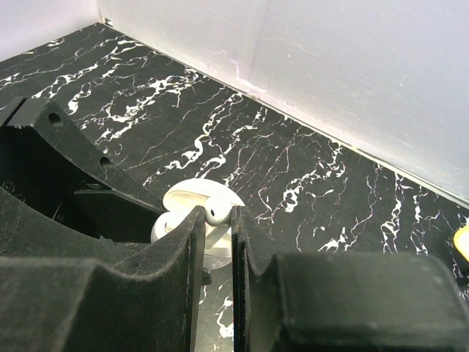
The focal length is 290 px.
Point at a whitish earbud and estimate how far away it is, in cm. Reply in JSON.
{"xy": [217, 208], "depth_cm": 15.1}
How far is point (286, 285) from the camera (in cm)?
3.2
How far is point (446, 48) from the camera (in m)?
0.41
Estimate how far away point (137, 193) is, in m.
0.16
